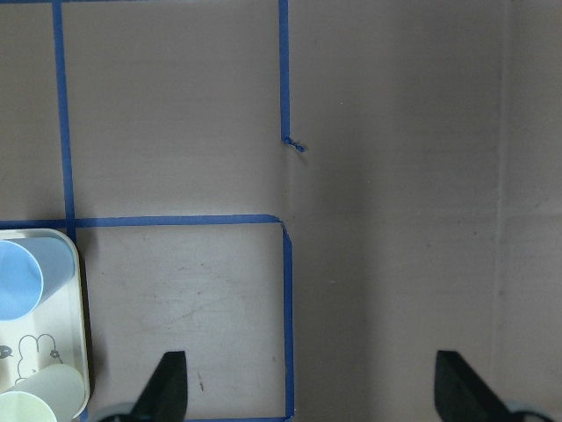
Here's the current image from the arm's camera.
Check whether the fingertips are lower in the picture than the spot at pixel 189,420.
no
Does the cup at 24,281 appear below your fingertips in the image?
no
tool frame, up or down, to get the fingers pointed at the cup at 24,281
down
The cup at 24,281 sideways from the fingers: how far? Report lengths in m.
0.293 meters to the left
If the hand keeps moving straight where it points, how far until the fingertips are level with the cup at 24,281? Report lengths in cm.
27.1 centimeters
